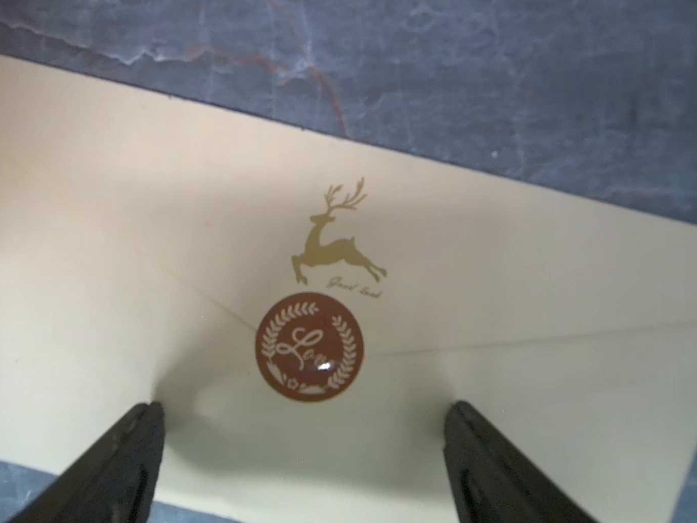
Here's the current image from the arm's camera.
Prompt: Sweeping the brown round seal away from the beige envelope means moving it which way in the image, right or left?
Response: right

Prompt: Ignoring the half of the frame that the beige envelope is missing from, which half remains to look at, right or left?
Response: left

